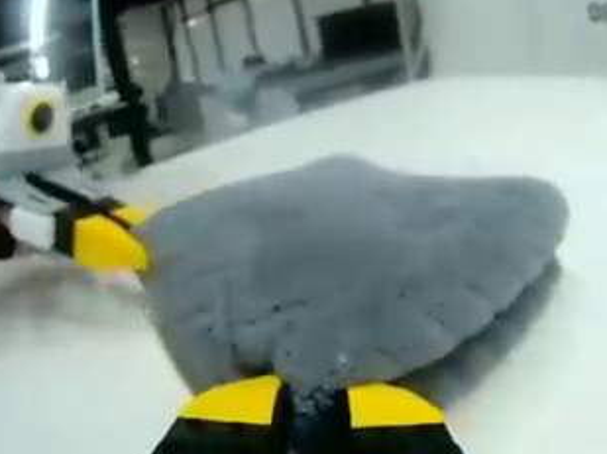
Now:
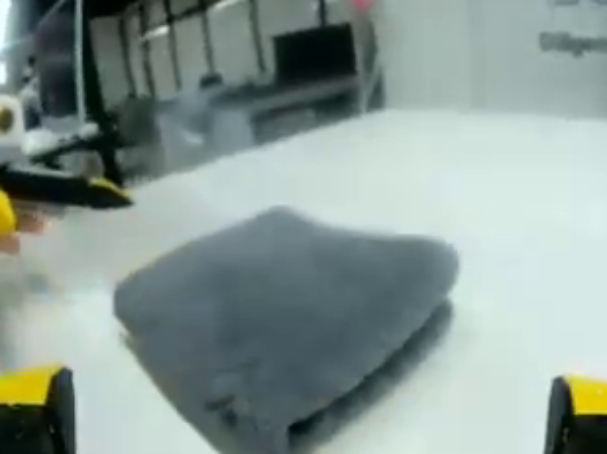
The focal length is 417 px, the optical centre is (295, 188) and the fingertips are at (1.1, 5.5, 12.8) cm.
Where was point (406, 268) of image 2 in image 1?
[506, 212]
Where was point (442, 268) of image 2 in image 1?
[552, 213]
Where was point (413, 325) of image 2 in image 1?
[520, 280]
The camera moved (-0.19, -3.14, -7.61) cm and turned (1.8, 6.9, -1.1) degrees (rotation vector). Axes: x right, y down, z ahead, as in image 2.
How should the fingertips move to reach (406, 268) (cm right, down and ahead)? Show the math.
In image 1: (506, 212)
Lens distortion: significant, but it mostly cancels in the depth
Corrected for the turn = (506, 212) rotated by (-1.8, -6.9, 1.1) degrees = (446, 227)
Parallax in y = 227 - 268 = -41 px
Pixels from centre = 227 - 188 = 39 px
Depth = (focal length · move down - pixels from centre · move ahead) / parallax = (417 · (-3.14) - 39 · (-7.61)) / (-41) = (-1309.38 - (-296.79)) / (-41) = -1012.59 / (-41) = 24.7 cm
Right of the camera ≈ 6.8 cm
Down from the camera ≈ 4.9 cm
From the fingertips = (right, down, depth) - fingertips = (6.8, 4.9, 24.7) - (1.1, 5.5, 12.8) = (5.7, -0.6, 11.9) cm
If I closed now, would that point be between the fingertips? no
